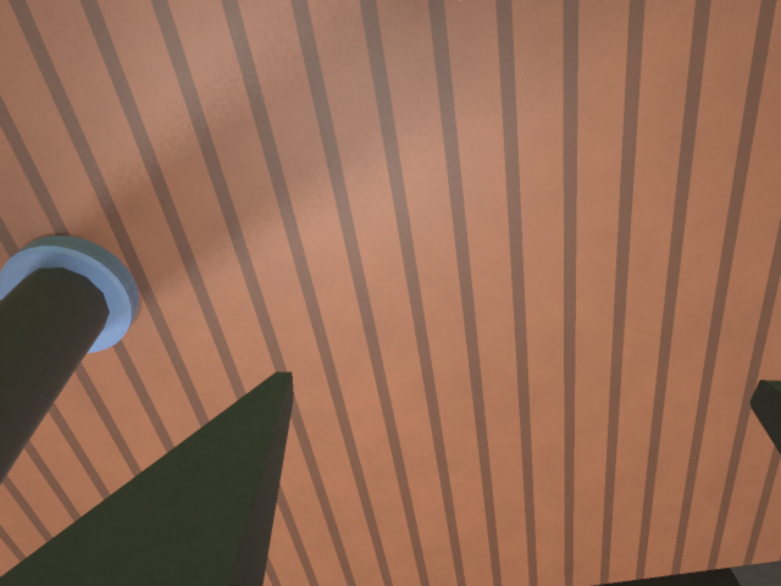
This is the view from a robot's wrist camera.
How far to go forward till I'm level with the spot at [489, 423]?
(a) 0.525 m
(b) 0.907 m
(c) 0.176 m
(d) 0.304 m
Answer: d
How far forward until the jaws are level with the spot at [208, 276]?
(a) 0.474 m
(b) 0.298 m
(c) 0.187 m
(d) 0.753 m
Answer: b
What's the forward offset of the spot at [547, 248] from the fingertips along the tool axis?
(a) 0.062 m
(b) 0.105 m
(c) 0.179 m
(d) 0.305 m
Answer: d
Would you say the spot at [547, 248] is left or right of the gripper?
(a) left
(b) right
Answer: b
Please say if the spot at [208, 276] is on the left or right of the tool.
(a) left
(b) right
Answer: a
